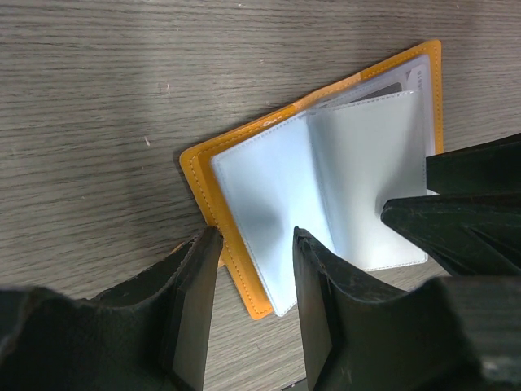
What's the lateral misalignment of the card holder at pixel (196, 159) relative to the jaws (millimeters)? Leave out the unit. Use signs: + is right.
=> -24
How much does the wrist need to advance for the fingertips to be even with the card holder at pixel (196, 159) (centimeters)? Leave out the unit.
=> 2
